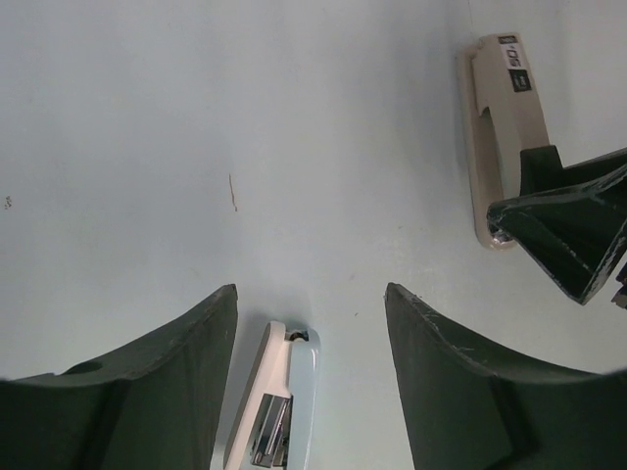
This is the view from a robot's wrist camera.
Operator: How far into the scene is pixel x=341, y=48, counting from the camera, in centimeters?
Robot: Looks like 26.6 centimeters.
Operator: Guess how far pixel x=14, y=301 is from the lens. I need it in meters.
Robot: It's about 0.245 meters away.
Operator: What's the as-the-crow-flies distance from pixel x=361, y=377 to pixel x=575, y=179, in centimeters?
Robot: Best guess: 19.8 centimeters.
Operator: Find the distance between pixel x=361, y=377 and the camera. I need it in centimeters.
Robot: Somewhere near 29.0 centimeters.
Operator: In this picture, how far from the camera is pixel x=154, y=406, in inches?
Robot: The camera is 2.8 inches from pixel x=154, y=406.
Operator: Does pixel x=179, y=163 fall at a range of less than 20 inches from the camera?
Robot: Yes.
